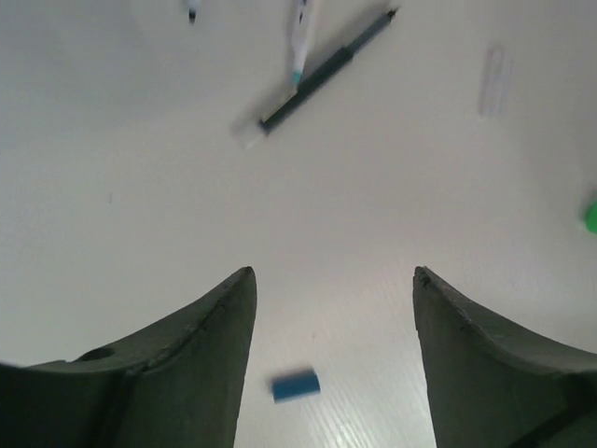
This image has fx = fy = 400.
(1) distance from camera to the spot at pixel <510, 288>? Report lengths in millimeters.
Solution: 297
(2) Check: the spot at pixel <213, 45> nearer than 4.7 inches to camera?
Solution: nope
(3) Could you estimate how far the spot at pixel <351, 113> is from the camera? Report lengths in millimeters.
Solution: 234
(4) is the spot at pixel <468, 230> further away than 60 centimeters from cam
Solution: nope
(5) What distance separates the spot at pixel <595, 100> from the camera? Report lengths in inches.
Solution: 10.8
